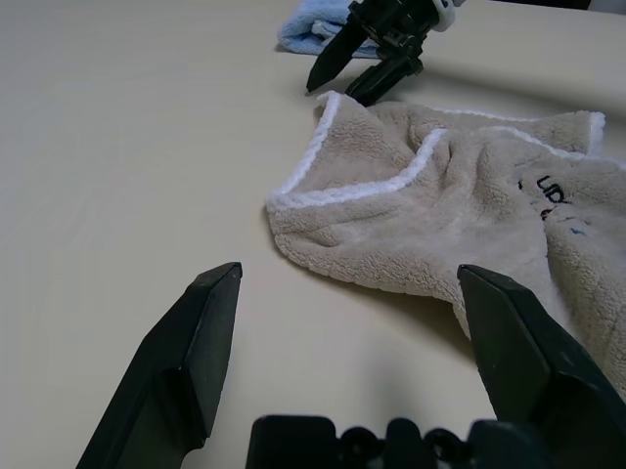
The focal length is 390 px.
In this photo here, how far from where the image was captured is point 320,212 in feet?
0.725

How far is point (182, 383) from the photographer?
7.5cm

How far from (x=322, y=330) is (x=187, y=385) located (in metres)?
0.121

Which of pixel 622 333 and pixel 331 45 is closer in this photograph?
pixel 622 333

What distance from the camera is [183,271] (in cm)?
21.5

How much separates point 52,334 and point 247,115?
24.6cm

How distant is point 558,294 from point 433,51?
404 mm

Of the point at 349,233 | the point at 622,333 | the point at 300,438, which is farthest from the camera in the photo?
the point at 349,233

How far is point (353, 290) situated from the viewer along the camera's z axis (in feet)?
0.690

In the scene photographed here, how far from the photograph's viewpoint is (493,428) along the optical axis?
0.061 metres

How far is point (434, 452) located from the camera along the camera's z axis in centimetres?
6.0

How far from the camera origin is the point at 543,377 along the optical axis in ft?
0.240

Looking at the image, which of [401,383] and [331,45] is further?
[331,45]

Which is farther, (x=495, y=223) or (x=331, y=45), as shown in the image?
(x=331, y=45)

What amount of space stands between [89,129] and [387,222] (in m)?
0.282

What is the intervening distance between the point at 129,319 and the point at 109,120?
23.9cm

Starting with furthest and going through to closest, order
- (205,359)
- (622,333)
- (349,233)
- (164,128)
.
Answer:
1. (164,128)
2. (349,233)
3. (622,333)
4. (205,359)

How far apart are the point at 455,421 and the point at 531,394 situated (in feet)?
0.321

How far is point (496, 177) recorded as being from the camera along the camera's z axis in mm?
231

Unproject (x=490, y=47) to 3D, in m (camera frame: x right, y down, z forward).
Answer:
(0.235, -0.255, 0.504)

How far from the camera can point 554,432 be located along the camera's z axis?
2.96 inches

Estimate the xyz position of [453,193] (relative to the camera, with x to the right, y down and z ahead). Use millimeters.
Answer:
(86, -28, 236)

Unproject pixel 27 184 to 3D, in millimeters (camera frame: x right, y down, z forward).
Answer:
(-209, -42, 282)
